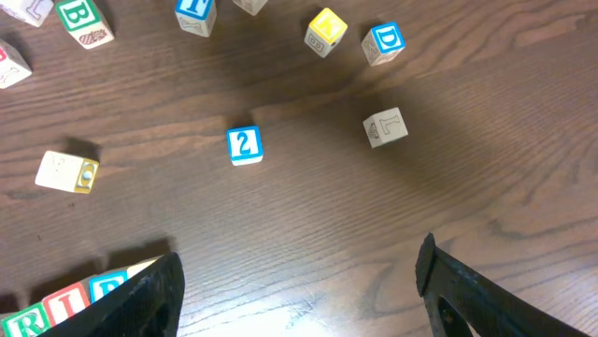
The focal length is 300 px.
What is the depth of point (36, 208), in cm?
27.1
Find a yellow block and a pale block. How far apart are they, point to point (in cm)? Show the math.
Yellow block: pixel (327, 24), depth: about 30.6 cm
Pale block: pixel (196, 22), depth: about 29.3 cm
Gap across the image: about 12.9 cm
Depth gap = 30.6 - 29.3 = 1.3 cm
Straight-line distance = sqrt(gap across the image^2 + depth gap^2) = sqrt(12.9^2 + 1.3^2) = 13.0 cm
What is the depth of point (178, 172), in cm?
29.5
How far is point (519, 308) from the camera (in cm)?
6.1
